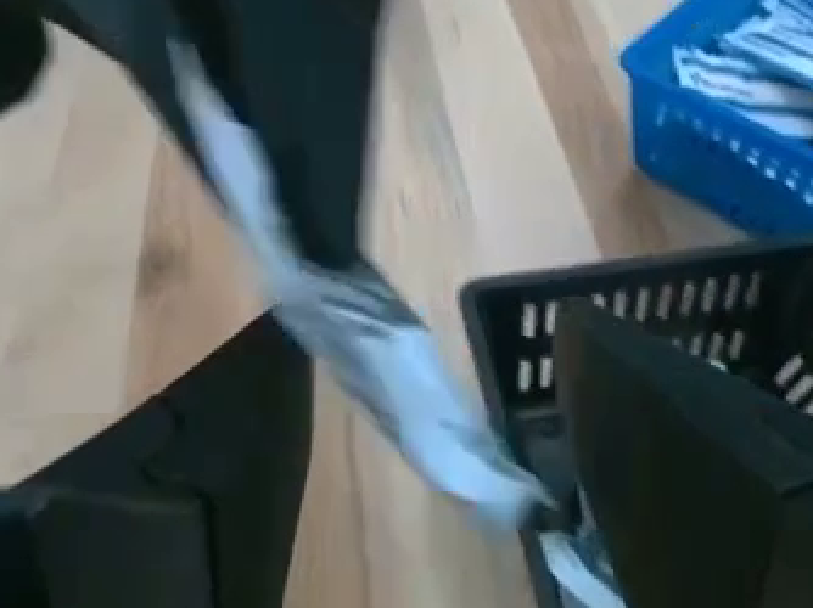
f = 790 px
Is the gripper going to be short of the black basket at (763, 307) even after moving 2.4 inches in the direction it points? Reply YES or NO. YES.
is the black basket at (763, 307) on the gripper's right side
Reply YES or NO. YES.
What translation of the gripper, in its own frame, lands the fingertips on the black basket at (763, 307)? Right by 4.3 inches; down by 2.3 inches; forward by 4.5 inches.
